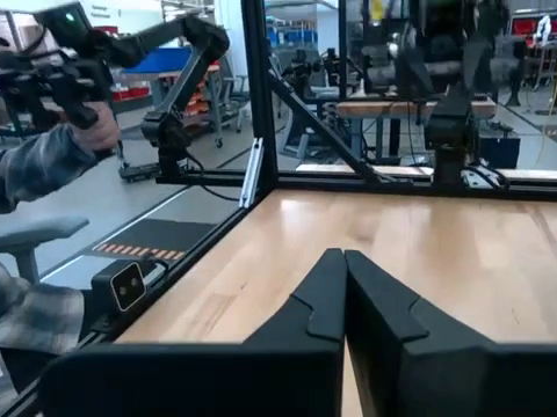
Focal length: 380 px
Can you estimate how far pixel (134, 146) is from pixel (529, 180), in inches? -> 167.0
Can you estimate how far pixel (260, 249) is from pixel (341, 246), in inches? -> 4.7
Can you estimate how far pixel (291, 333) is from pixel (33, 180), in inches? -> 25.6
